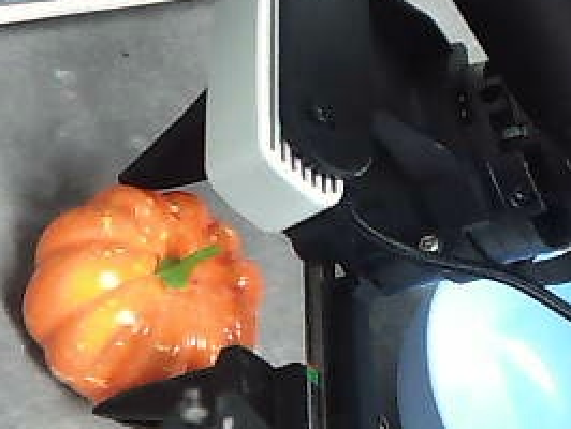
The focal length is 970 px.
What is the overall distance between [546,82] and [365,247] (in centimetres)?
6.7

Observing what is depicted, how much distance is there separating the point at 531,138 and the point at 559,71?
35 millimetres

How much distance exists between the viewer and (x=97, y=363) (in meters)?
0.314

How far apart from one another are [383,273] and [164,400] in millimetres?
82

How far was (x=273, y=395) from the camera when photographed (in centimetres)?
29.2

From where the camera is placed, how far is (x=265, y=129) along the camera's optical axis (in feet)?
0.716

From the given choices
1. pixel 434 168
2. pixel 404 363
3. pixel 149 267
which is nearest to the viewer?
pixel 434 168

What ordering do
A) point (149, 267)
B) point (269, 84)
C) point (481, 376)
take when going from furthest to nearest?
point (481, 376) > point (149, 267) > point (269, 84)

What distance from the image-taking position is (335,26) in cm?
24.5

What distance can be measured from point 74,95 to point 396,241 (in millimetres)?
198

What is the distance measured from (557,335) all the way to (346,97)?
0.254m

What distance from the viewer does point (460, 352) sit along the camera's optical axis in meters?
0.447

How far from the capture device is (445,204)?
26.4cm

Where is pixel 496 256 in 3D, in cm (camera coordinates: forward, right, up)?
(27.8, 5.9, -1.2)

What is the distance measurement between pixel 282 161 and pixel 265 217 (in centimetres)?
2.0

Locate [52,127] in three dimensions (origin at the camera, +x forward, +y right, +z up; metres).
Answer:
(0.395, -0.096, 0.036)

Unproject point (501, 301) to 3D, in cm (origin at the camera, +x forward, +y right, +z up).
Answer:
(45.6, 9.8, -4.0)

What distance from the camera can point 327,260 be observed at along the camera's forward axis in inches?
11.05

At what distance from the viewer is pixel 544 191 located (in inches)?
10.46

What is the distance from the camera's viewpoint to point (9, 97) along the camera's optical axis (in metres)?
0.391

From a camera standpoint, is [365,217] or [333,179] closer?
[333,179]

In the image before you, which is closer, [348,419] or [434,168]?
[434,168]
